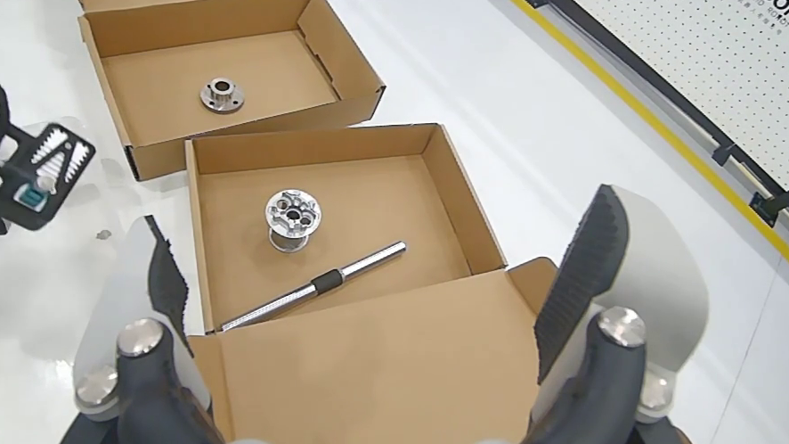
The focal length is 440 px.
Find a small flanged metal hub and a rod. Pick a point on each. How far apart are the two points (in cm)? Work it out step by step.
Small flanged metal hub: pixel (290, 213), depth ≈ 46.2 cm
Rod: pixel (326, 282), depth ≈ 45.6 cm
Difference in the image plane ≈ 8.1 cm
Depth difference = 46.2 - 45.6 = 0.6 cm
Distance = √(difference in the image plane² + depth difference²) = √(8.1² + 0.6²) = 8.1 cm
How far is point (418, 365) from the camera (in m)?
0.382
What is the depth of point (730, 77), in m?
1.566
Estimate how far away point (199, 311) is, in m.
0.416
